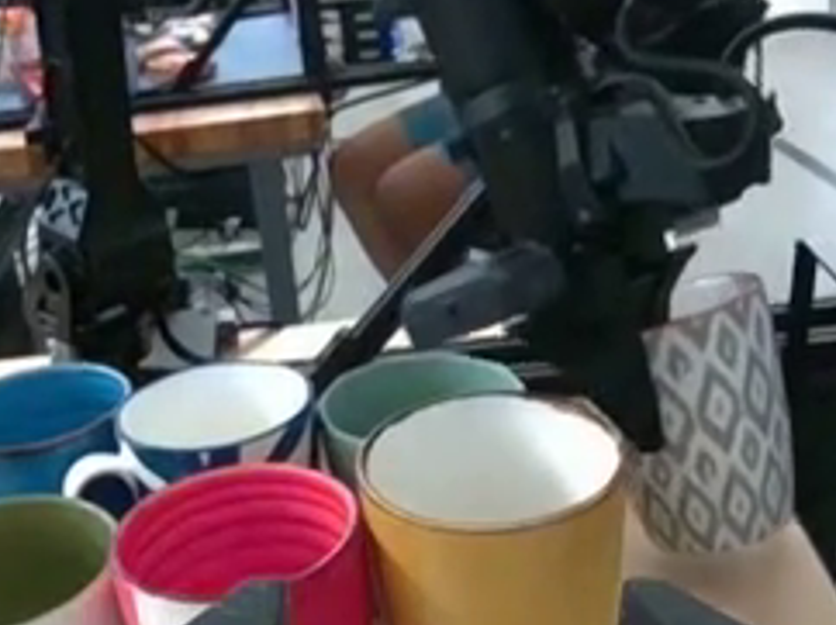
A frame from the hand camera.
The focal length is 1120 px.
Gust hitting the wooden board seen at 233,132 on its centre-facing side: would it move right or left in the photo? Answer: left
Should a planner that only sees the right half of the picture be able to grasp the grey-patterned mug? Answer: yes
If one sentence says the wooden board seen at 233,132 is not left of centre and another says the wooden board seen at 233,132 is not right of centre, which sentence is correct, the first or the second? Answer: the second
